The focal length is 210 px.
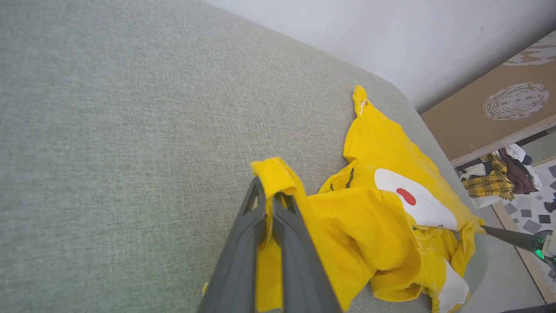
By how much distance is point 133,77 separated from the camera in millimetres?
155

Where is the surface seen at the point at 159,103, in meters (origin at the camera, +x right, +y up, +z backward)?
(-0.085, 0.034, -0.154)

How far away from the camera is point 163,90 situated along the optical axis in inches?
6.39

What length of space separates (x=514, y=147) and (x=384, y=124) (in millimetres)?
1170

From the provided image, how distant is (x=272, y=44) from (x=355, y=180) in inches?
8.37

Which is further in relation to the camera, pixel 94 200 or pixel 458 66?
pixel 458 66

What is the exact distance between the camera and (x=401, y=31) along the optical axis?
0.57 metres

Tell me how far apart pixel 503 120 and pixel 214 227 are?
992mm

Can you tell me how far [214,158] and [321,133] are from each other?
128mm

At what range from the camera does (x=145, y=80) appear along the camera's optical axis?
15.9 centimetres

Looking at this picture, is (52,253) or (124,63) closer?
(52,253)

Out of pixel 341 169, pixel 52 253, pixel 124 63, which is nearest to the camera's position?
pixel 52 253

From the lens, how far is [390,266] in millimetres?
168

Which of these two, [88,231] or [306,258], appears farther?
[88,231]

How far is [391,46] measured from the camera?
612 millimetres

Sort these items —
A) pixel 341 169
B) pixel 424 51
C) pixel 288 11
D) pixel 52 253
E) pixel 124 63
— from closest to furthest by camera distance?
pixel 52 253, pixel 124 63, pixel 341 169, pixel 288 11, pixel 424 51

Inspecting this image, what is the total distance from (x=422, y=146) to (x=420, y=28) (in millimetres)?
393

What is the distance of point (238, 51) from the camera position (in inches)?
9.57

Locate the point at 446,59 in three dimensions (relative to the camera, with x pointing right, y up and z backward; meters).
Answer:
(0.572, 0.304, -0.699)

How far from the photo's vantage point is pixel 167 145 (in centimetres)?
14.1

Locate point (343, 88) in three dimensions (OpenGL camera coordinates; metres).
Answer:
(0.104, 0.096, -0.334)

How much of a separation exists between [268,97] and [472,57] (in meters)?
0.88

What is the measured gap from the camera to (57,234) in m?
0.09
